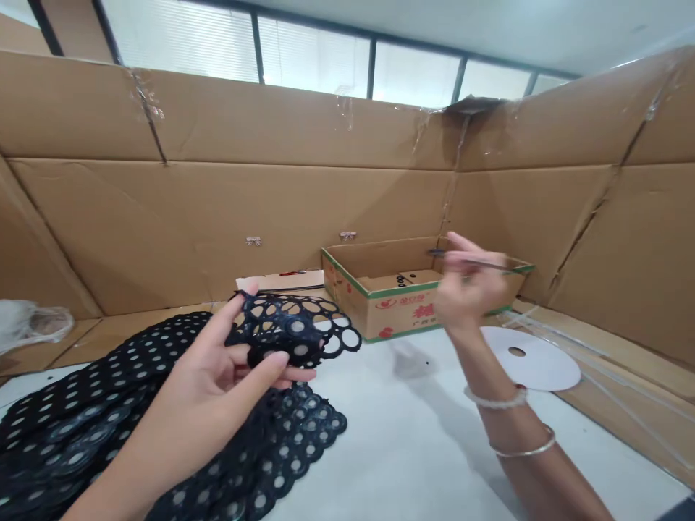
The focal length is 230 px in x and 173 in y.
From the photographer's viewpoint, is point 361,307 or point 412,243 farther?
point 412,243

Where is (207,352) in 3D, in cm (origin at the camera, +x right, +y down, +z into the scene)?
(-9.0, 7.9, 14.8)

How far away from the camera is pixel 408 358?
0.45m

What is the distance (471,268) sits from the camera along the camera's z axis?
23.3cm

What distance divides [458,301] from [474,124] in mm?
639

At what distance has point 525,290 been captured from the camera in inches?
21.98

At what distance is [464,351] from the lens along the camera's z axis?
0.844ft

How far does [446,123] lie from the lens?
571 mm

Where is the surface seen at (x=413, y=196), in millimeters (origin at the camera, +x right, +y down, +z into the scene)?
(186, -241, 653)

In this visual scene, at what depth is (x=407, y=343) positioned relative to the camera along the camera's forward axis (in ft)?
1.60

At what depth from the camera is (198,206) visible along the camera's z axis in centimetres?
48.8

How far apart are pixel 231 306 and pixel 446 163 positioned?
711mm

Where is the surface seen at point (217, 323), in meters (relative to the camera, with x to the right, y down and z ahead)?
(-0.090, 0.059, 0.160)

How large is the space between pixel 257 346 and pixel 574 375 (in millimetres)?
543

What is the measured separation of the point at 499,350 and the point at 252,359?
497 mm

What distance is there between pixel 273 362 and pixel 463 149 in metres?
0.76

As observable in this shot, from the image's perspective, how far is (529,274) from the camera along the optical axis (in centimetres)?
53.7

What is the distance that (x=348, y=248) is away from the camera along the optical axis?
669 millimetres

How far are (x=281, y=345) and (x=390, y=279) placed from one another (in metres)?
0.59
